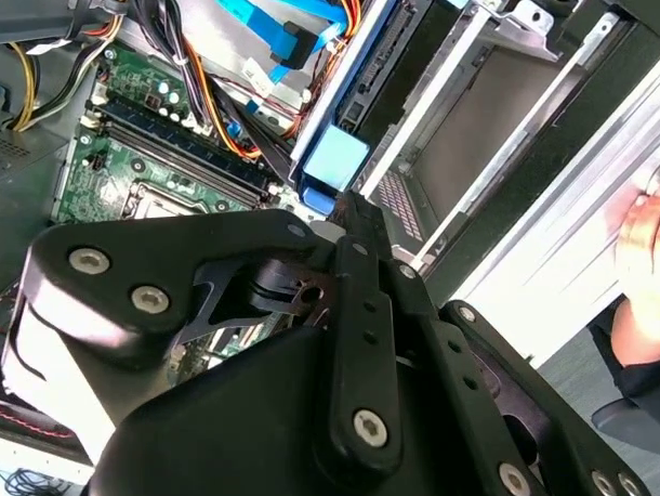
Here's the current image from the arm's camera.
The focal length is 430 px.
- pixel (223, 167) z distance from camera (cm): 32.6
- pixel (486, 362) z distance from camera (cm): 11.3
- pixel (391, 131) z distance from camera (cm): 20.1
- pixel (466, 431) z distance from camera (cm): 7.5
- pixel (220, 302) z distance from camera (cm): 11.0
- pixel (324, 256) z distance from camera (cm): 12.0
